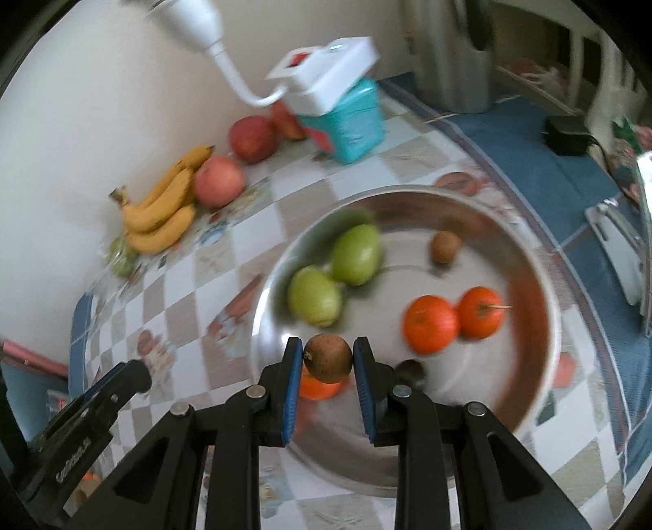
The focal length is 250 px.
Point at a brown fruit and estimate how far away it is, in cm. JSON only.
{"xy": [327, 352], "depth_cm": 11.6}
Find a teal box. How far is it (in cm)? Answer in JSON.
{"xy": [351, 129], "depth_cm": 22.8}
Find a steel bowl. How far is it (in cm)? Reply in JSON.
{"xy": [505, 370], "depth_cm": 13.8}
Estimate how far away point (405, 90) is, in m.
0.299
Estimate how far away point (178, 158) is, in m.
0.359
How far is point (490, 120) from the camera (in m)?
0.226
